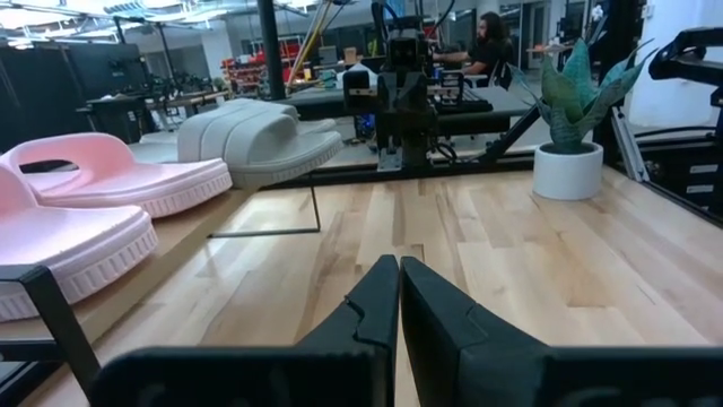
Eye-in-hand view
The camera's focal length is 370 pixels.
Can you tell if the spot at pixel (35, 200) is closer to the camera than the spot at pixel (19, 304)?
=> No
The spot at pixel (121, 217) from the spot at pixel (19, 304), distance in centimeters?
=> 6.6 centimetres
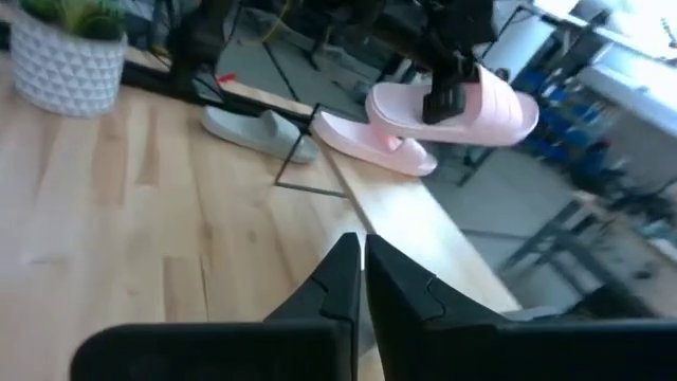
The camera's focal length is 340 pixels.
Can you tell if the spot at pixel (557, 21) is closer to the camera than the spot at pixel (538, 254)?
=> No
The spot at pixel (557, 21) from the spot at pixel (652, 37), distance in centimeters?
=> 134.7 centimetres
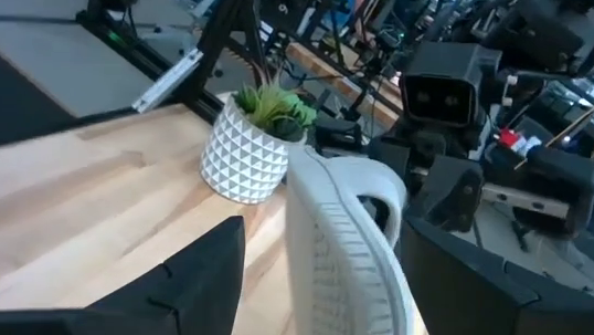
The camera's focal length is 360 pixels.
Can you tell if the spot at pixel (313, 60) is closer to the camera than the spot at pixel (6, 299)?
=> No
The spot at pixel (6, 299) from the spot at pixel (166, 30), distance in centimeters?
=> 296.6 centimetres
